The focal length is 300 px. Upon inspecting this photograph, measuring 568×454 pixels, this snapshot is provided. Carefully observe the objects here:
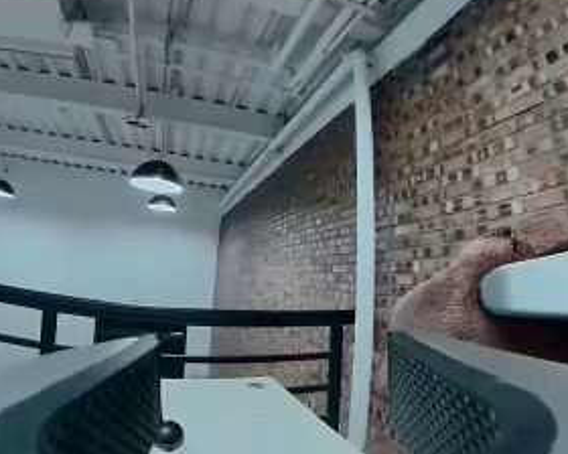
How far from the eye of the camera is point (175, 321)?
1354 mm

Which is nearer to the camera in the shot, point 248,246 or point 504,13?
point 504,13

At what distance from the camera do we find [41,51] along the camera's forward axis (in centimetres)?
175.5

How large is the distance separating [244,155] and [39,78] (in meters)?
3.011

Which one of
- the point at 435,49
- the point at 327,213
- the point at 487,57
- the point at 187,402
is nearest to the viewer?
the point at 187,402

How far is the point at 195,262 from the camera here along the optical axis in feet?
20.031

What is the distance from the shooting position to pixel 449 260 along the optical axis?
119.3cm

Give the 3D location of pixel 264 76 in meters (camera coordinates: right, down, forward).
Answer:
(-0.183, -1.416, 2.640)

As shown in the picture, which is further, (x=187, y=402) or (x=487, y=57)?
(x=487, y=57)

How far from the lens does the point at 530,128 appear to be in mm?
860

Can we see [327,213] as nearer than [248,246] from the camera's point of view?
Yes

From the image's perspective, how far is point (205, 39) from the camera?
6.730 feet

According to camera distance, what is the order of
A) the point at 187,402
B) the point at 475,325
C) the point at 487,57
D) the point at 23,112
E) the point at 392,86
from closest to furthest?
1. the point at 475,325
2. the point at 187,402
3. the point at 487,57
4. the point at 392,86
5. the point at 23,112

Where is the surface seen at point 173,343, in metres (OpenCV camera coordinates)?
(-2.291, 2.478, 6.093)

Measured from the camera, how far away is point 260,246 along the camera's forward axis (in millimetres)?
3721

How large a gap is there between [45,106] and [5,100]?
62.5 centimetres

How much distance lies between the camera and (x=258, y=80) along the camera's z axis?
2.708 m

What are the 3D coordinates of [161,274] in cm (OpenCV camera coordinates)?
(-240.7, 97.2, 580.3)

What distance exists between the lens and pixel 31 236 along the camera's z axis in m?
4.883

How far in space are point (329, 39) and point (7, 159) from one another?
6606mm

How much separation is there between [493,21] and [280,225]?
8.317 feet

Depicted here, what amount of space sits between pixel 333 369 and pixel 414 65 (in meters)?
1.700

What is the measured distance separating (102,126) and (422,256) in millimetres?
4350
